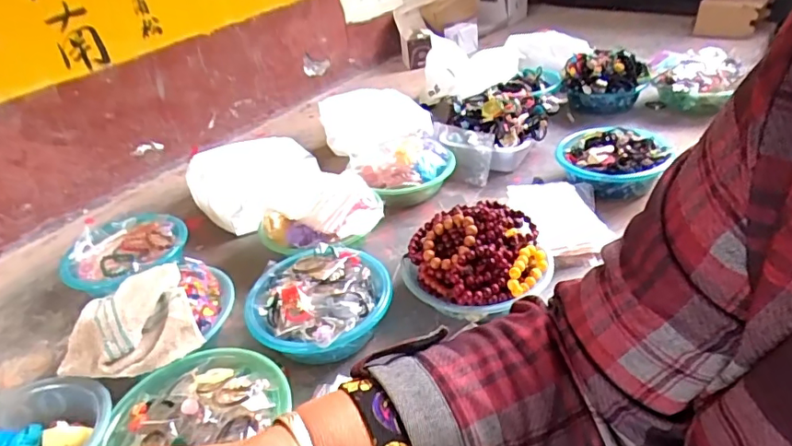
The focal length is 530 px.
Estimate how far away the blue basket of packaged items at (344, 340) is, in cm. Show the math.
Endpoints: (244, 305), (390, 305)
True span: about 23.0 cm
Span in pixels = 390 - 244 = 146 px
Distance from the camera = focal length * true span / span in pixels = 530 * 23.0 / 146 = 83.5 cm
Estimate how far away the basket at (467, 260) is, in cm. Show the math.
Endpoints: (400, 263), (553, 263)
True span: about 24.8 cm
Span in pixels = 553 - 400 = 153 px
Distance from the camera = focal length * true span / span in pixels = 530 * 24.8 / 153 = 85.9 cm
